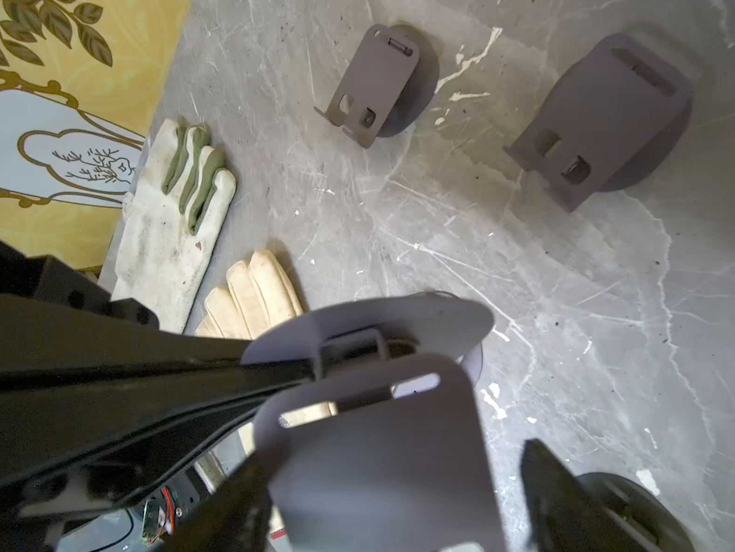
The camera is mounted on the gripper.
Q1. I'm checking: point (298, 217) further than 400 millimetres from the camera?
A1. no

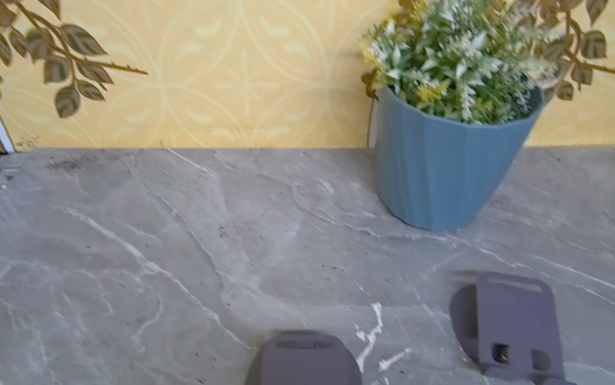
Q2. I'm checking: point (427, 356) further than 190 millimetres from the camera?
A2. yes

